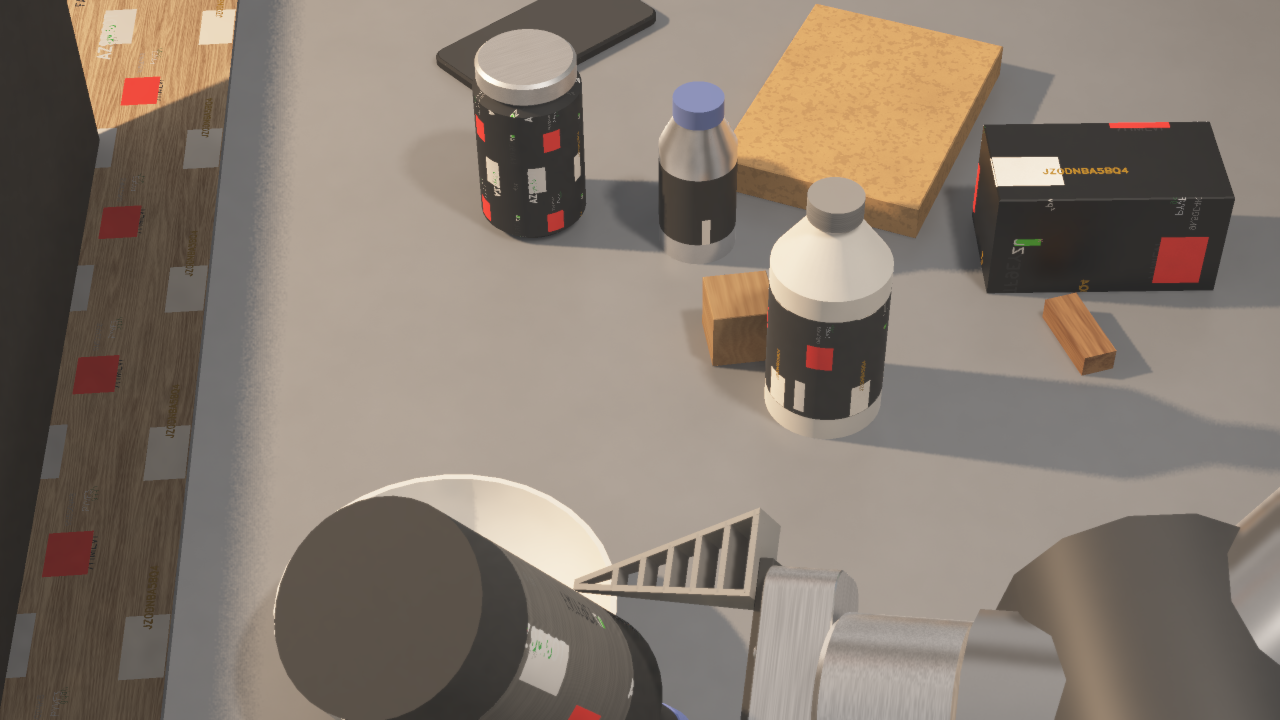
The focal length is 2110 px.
How far away does the cube @ [736, 317] sit from the point where this was shot in feet? A rough figure will do. Reply in plain English. Estimated at 4 ft.
Give the 3D distance separating the spot at [600, 55] and the cube @ [736, 317]. Answer in feet. A rough figure will do. Reply in plain English. Roughly 1 ft in a straight line.
Is the spot at [600, 55] farther from the camera than the spot at [850, 417]? yes
Which is farther from the spot the photo was taken from, the spot at [217, 550] or the spot at [747, 139]? Reply in plain English. Farther: the spot at [747, 139]
Can you tell if the spot at [870, 333] is more than 6 ft away from the camera? no
Which has the larger distance to the camera, the spot at [360, 565] or the bottle @ [697, 177]? Reply in plain English. It's the bottle @ [697, 177].
